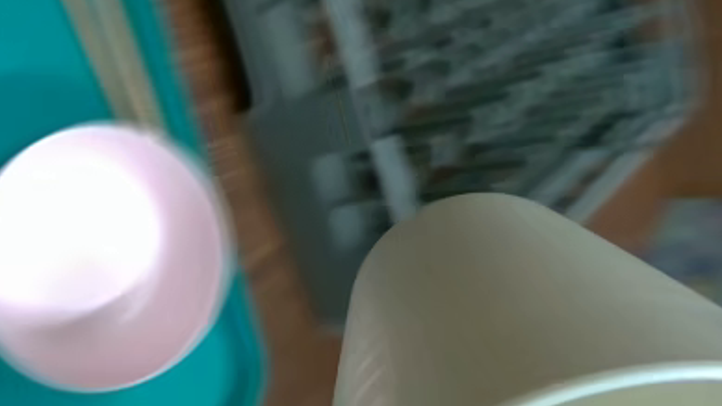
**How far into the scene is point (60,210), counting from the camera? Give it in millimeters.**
281 mm

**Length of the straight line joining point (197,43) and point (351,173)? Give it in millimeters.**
120 mm

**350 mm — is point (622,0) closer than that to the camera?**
no

